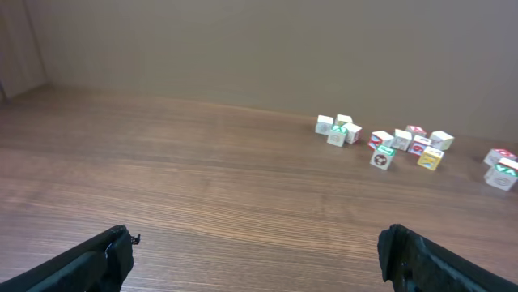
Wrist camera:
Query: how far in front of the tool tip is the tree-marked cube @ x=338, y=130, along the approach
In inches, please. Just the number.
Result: 15.7
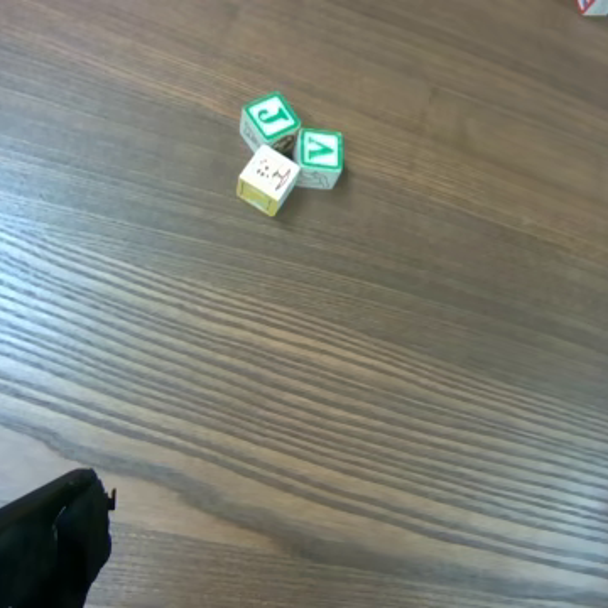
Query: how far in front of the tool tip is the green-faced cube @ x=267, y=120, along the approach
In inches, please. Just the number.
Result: 12.4
